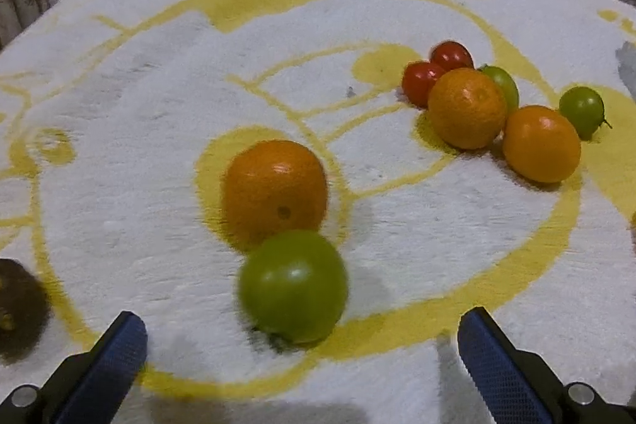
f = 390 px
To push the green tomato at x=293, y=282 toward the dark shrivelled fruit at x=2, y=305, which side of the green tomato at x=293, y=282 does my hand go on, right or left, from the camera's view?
right
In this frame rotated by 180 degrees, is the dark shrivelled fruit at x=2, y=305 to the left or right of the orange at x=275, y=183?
right
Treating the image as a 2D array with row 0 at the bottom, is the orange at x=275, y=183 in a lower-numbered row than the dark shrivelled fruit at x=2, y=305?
no
